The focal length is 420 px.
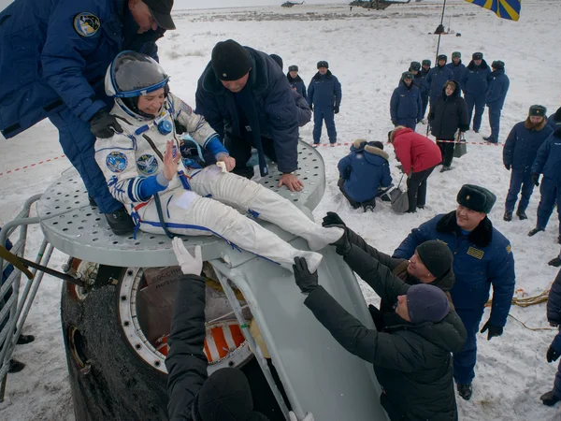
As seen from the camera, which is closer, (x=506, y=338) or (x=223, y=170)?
(x=223, y=170)

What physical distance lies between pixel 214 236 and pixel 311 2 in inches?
2187

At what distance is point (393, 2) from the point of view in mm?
36360

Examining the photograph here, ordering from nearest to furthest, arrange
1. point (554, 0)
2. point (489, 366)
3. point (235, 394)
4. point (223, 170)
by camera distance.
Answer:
point (235, 394) → point (223, 170) → point (489, 366) → point (554, 0)

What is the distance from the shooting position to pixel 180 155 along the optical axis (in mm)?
2907

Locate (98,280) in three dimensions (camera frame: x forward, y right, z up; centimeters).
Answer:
(310, -130, -50)

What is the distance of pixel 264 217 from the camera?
2723 millimetres

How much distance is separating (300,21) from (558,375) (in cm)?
2923

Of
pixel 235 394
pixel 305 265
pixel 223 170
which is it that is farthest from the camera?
pixel 223 170

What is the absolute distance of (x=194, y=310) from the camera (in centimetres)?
241

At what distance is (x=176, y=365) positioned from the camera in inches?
90.5

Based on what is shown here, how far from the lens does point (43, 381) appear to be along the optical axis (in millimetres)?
4999

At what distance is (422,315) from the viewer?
247cm

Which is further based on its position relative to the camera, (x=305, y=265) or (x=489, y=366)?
(x=489, y=366)

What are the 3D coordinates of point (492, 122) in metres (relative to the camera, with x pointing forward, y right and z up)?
(10.28, 5.43, 2.27)

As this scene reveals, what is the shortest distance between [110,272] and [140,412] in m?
0.97

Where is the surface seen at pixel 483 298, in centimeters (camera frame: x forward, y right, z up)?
(365, 185, -80)

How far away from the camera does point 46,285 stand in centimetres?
655

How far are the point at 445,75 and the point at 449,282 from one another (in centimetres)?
977

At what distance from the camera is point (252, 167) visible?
142 inches

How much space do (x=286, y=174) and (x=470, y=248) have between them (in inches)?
67.9

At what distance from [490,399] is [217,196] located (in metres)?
3.45
